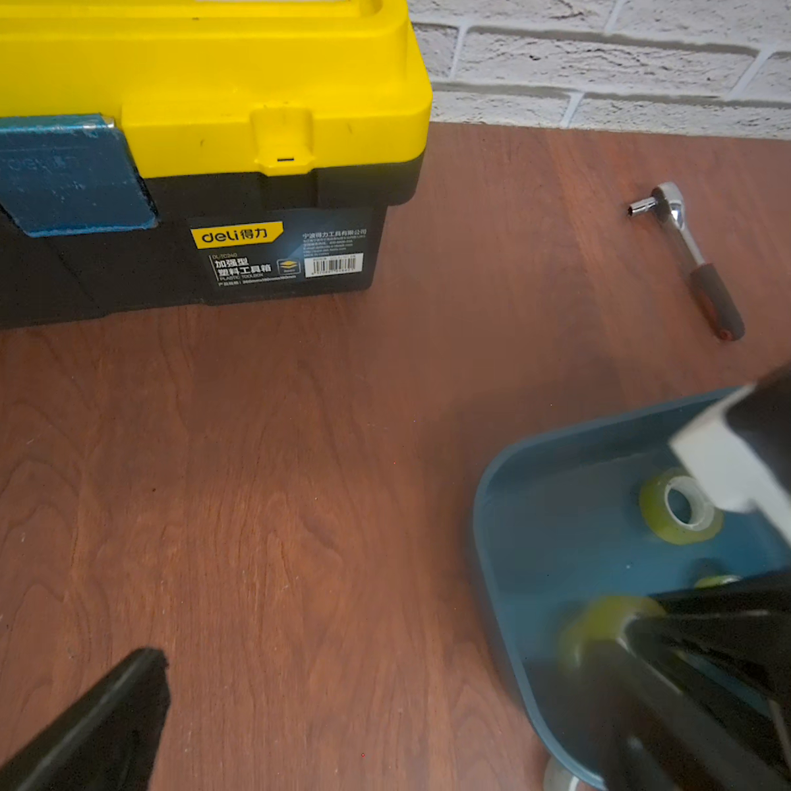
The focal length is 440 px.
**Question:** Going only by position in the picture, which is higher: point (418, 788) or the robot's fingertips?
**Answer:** The robot's fingertips.

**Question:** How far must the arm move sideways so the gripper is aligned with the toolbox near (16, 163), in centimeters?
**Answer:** Left by 15.8 cm.

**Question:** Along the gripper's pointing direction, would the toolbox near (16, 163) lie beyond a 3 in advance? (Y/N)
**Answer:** Y.

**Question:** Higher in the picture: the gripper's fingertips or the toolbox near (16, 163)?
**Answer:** The toolbox near (16, 163).

